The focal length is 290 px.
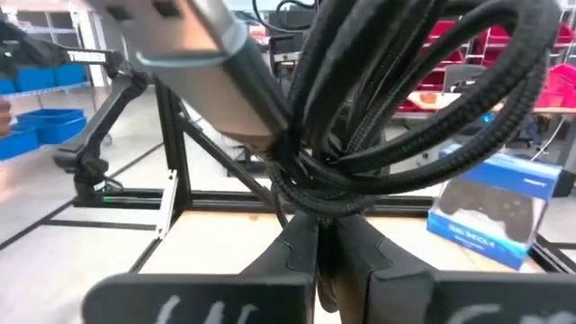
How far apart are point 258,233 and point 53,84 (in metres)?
3.38

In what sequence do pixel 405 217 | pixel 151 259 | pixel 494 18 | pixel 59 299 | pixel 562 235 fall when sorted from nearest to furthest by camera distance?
pixel 494 18
pixel 151 259
pixel 405 217
pixel 59 299
pixel 562 235

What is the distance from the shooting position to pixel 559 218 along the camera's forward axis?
2.09 metres

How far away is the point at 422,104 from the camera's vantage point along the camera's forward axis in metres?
2.27

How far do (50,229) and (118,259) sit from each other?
0.75m

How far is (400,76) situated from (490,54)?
4877 mm

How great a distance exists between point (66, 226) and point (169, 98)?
2.13 m

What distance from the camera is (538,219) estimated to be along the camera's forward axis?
47.9cm

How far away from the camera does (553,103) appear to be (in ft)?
7.03

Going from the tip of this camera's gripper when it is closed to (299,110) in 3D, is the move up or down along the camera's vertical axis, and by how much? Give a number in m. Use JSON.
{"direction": "up", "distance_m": 0.030}

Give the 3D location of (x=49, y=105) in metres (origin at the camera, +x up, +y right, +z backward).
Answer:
(0.713, -2.973, -3.575)

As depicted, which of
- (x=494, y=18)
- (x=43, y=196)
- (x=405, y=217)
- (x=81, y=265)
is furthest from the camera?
(x=43, y=196)

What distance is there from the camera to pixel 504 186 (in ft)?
1.60

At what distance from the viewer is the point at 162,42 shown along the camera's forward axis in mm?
45

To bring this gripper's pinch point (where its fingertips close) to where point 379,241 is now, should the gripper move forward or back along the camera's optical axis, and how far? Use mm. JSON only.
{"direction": "back", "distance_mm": 39}

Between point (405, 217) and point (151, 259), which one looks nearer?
point (151, 259)

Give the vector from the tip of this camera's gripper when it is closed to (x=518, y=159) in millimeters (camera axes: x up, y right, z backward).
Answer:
(24, 386, -380)

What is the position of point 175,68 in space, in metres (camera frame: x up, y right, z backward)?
(0.016, -0.019, -0.048)

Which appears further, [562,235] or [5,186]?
[5,186]

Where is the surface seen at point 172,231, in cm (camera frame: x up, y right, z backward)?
(-14.9, -24.9, -62.2)

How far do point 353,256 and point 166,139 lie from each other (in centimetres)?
63.9

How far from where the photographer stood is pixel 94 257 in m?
1.78

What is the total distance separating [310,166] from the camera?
3.00 inches

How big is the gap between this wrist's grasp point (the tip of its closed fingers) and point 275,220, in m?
0.56

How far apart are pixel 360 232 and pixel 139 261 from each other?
573 millimetres

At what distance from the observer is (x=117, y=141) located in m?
3.81

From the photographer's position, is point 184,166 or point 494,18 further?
point 184,166
